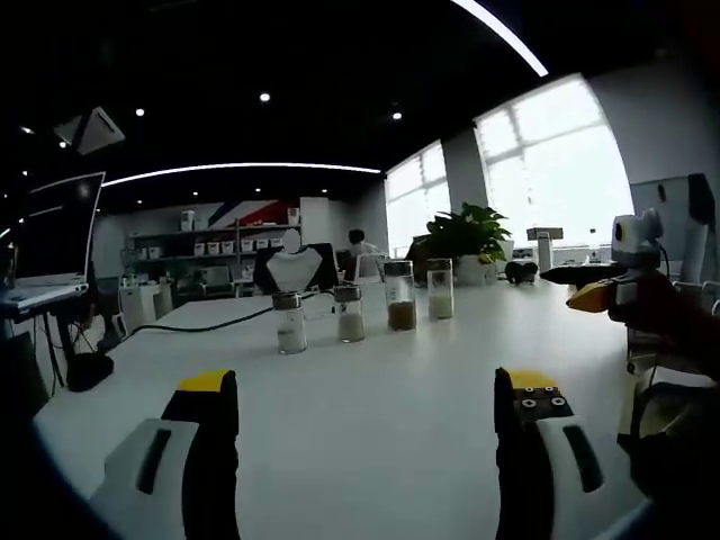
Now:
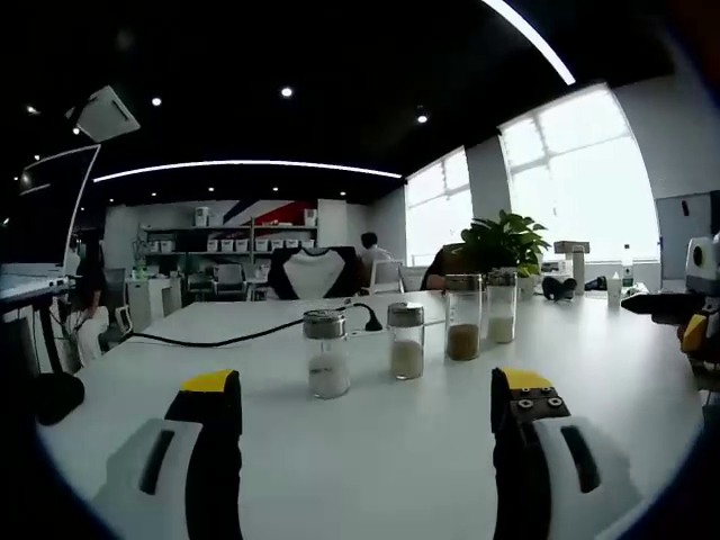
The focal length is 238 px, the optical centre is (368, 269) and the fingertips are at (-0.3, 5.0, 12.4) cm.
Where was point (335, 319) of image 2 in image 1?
[292, 295]
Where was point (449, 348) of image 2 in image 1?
[391, 321]
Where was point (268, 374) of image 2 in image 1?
[251, 343]
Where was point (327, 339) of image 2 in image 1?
[289, 309]
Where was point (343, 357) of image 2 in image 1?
[301, 322]
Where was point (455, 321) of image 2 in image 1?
[395, 299]
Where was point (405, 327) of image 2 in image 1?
[347, 302]
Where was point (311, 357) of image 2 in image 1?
[279, 324]
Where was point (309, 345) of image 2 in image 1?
[279, 317]
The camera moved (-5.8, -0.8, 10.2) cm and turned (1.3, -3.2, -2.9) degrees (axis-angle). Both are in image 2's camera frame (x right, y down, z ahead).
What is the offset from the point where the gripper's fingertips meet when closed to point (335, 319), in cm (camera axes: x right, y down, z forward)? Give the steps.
In image 1: (292, 295)
Lens distortion: too large to triangulate
Estimated depth ≈ 22.1 cm
Right of the camera ≈ -3.2 cm
Down from the camera ≈ 4.8 cm
Offset = (right, down, depth) − fingertips = (-3.2, 4.8, 22.1) − (-0.3, 5.0, 12.4) = (-2.9, -0.2, 9.7) cm
Between the fingers? no
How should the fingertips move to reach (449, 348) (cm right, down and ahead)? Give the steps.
In image 1: (391, 321)
Lens distortion: too large to triangulate
Estimated depth ≈ 31.3 cm
Right of the camera ≈ 11.6 cm
Down from the camera ≈ 11.3 cm
Offset = (right, down, depth) − fingertips = (11.6, 11.3, 31.3) − (-0.3, 5.0, 12.4) = (11.9, 6.3, 18.9) cm
Between the fingers? no
